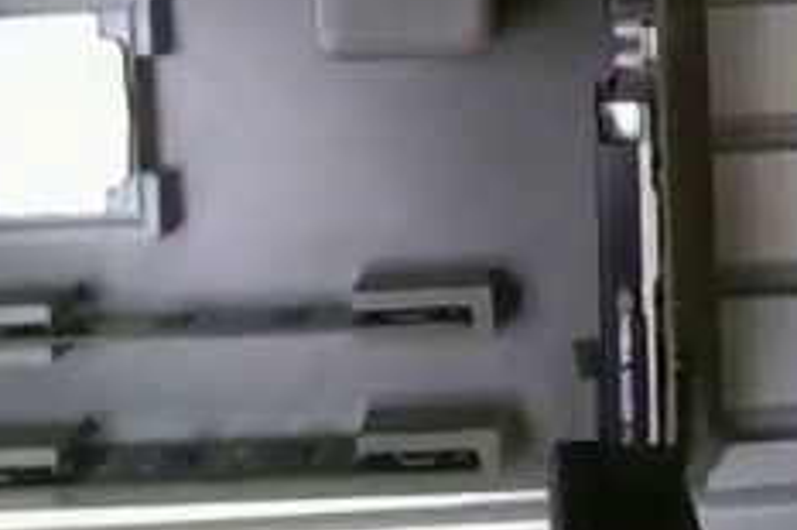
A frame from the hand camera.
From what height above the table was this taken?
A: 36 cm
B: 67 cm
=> A
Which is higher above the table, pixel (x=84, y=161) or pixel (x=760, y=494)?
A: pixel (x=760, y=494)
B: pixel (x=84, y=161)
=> B
